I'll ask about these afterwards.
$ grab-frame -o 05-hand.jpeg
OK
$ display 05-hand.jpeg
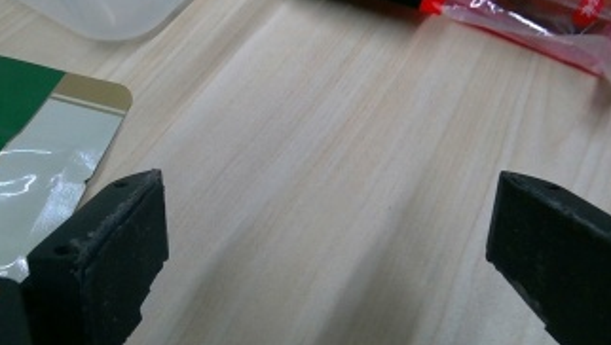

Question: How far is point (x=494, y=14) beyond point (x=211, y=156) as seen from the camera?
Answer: 28 mm

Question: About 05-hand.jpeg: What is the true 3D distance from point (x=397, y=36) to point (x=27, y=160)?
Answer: 144 mm

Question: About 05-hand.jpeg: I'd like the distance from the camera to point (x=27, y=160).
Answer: 131 mm

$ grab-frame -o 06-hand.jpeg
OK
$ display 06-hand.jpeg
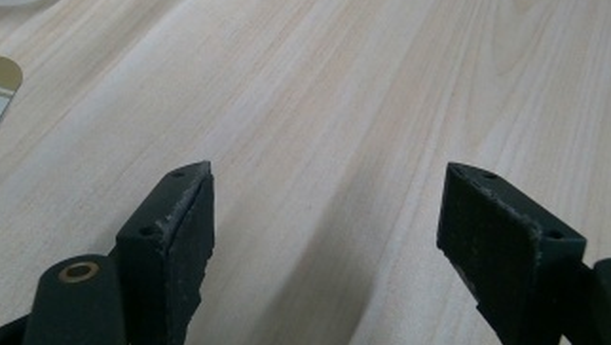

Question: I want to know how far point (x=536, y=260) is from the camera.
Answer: 59 mm

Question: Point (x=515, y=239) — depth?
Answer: 63 mm

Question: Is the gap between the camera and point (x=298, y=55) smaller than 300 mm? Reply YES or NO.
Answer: YES

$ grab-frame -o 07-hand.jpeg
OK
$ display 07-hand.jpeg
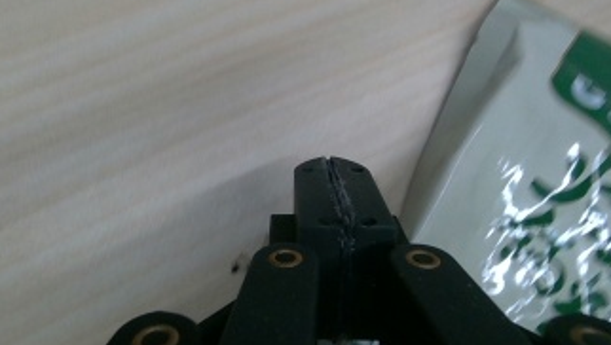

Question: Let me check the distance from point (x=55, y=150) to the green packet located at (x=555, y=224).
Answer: 151 mm

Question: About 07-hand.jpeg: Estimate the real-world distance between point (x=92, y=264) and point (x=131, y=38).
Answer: 74 mm

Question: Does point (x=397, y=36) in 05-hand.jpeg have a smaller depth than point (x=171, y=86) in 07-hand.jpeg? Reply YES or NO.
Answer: NO

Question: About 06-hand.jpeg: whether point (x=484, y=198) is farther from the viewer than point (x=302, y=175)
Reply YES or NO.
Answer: NO

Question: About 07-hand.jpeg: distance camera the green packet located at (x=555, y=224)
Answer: 126 mm

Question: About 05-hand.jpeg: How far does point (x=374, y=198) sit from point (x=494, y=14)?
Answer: 94 mm

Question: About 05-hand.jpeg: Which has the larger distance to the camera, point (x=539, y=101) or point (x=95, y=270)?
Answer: point (x=539, y=101)

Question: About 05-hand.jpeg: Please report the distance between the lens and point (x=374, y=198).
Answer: 137 mm

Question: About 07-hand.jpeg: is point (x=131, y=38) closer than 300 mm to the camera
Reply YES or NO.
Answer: YES

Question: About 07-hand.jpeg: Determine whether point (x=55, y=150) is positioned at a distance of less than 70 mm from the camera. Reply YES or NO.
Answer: NO

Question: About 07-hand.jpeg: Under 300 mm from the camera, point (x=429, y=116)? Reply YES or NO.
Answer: YES

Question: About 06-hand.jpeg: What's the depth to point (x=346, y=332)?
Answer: 118 mm

